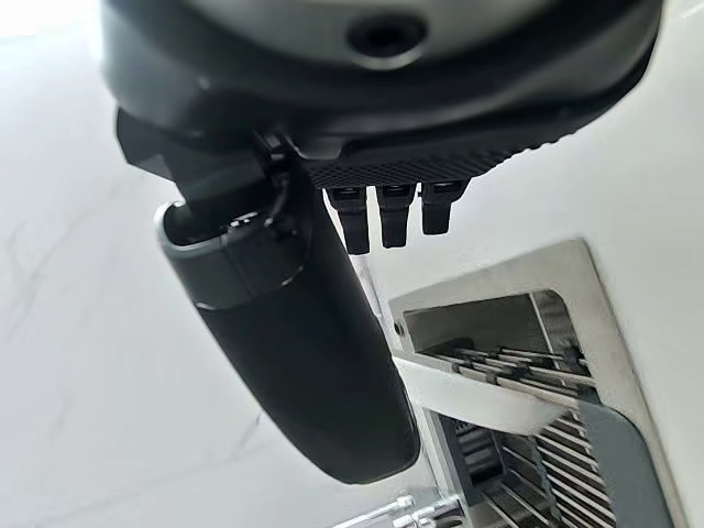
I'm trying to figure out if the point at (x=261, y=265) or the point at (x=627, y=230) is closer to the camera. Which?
the point at (x=261, y=265)
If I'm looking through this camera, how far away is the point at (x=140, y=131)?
4.8 centimetres
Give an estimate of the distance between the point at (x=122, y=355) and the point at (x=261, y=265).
57.2 centimetres
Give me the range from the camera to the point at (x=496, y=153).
6.1 centimetres
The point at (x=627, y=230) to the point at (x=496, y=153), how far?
8.8 centimetres
